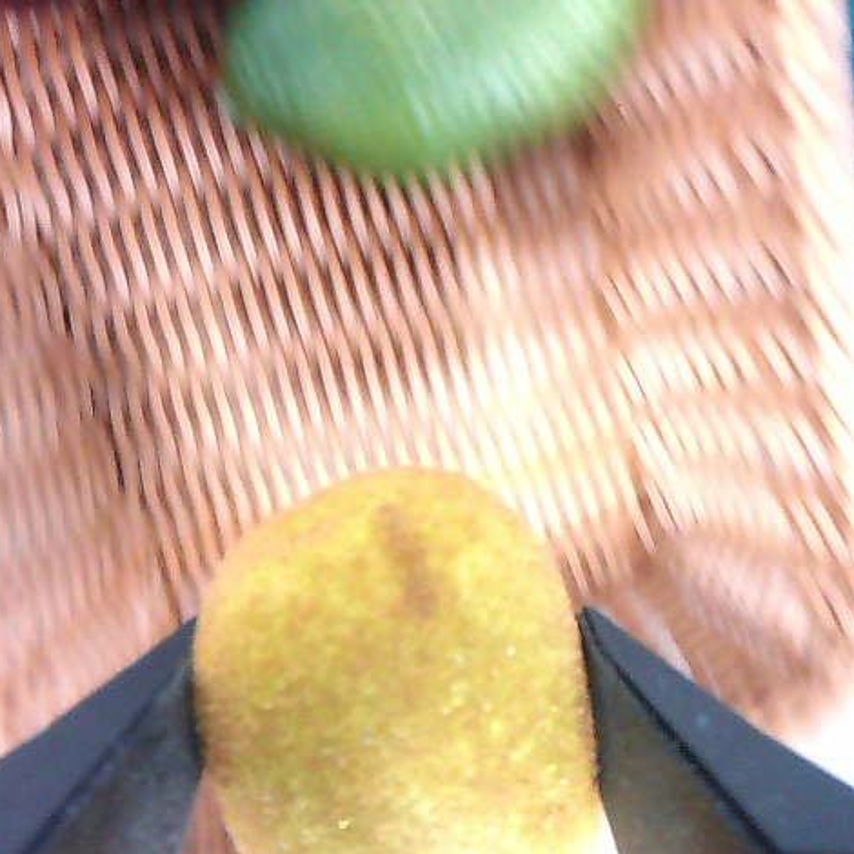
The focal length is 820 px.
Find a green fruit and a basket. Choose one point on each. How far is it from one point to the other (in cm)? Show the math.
Green fruit: at (424, 71), depth ≈ 15.5 cm
Basket: at (349, 364), depth ≈ 21.4 cm
Gap across the image ≈ 5.2 cm
Depth gap = 21.4 - 15.5 = 5.9 cm
Straight-line distance = √(gap across the image² + depth gap²) = √(5.2² + 5.9²) = 7.9 cm
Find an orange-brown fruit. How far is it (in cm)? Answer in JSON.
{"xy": [397, 684], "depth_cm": 9.0}
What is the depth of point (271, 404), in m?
0.215
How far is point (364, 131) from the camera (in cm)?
16.3
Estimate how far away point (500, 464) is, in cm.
22.1
